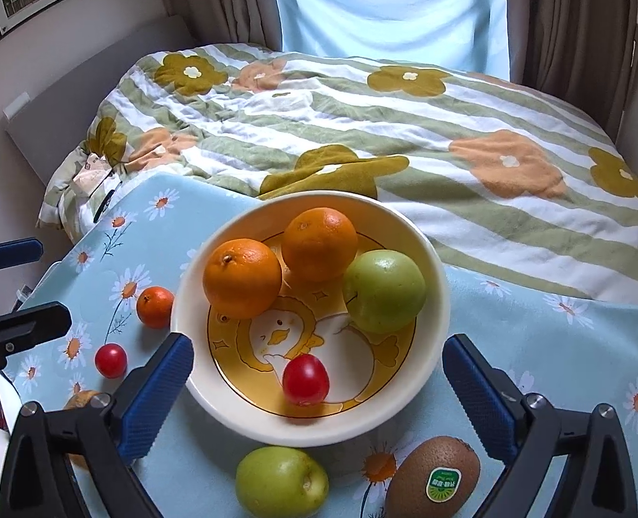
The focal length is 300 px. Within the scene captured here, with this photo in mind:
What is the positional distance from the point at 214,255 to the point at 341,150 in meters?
0.520

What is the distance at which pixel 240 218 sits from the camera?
25.4cm

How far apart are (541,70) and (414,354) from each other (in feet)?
4.296

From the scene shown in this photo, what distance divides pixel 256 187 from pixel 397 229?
18.55 inches

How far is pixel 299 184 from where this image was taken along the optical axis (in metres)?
0.576

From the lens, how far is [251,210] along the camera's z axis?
0.839 feet

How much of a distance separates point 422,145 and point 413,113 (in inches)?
5.88

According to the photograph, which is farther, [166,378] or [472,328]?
[472,328]

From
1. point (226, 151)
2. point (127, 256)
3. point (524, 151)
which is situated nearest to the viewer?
point (127, 256)

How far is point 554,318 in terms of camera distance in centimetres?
18.8

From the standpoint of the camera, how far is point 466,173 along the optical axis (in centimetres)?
52.3

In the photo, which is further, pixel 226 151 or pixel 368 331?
pixel 226 151

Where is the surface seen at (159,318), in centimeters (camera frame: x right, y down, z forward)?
(-13.7, 5.2, 22.8)

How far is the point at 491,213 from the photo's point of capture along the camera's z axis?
0.481 m

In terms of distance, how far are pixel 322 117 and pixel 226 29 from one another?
0.976 metres

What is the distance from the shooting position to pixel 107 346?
0.210 meters

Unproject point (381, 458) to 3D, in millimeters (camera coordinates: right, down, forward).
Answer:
(41, 130, 160)

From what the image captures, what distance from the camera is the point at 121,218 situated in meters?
0.349

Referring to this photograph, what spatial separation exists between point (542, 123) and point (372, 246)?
2.676 feet

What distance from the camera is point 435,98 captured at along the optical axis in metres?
0.724

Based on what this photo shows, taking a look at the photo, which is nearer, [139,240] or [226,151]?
[139,240]

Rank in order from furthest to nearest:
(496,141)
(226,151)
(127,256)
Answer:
(226,151) → (496,141) → (127,256)

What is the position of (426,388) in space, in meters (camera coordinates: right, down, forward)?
(0.074, 0.090, 0.183)
